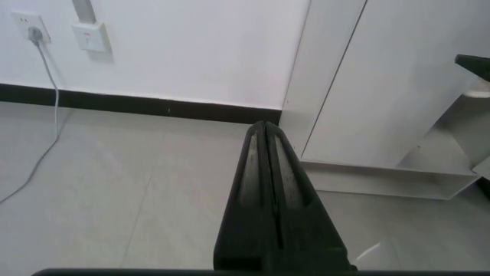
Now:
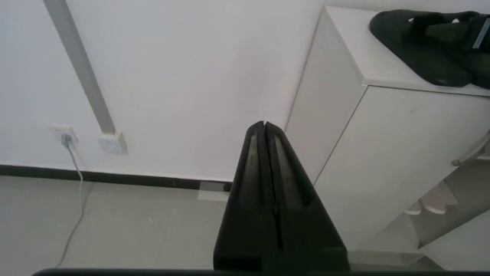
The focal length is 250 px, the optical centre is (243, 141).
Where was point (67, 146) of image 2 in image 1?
[37, 45]
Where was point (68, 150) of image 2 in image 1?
[39, 52]
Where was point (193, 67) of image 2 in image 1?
out of view
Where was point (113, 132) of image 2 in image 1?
[93, 21]
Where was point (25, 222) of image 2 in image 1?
out of view
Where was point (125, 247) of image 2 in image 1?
[108, 172]
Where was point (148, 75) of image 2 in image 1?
out of view
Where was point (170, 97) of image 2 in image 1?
out of view
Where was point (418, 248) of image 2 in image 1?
[471, 168]
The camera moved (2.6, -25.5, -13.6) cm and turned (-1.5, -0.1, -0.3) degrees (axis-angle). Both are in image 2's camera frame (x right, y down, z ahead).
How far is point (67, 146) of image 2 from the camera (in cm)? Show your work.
Same point in image 1: (37, 45)
Lens distortion: small
With the camera's turn undone = (37, 45) rotated by (1.5, 0.1, 0.3) degrees = (36, 36)
Parallax in y = 36 - 146 = -110 px
Pixels from centre = 36 - 141 = -105 px
Depth = (focal length × move down - pixels from centre × move ahead) / parallax = (250 × (-25.5) - (-105) × (-13.6)) / (-110) = (-6375 - 1428) / (-110) = -7803 / (-110) = 70.9 cm
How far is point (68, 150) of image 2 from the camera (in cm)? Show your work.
Same point in image 1: (39, 52)
Lens distortion: small
With the camera's turn undone = (39, 52) rotated by (1.5, 0.1, 0.3) degrees = (38, 44)
Parallax in y = 44 - 150 = -106 px
Pixels from centre = 44 - 141 = -97 px
Depth = (focal length × move down - pixels from centre × move ahead) / parallax = (250 × (-25.5) - (-97) × (-13.6)) / (-106) = (-6375 - 1319.2) / (-106) = -7694.2 / (-106) = 72.6 cm
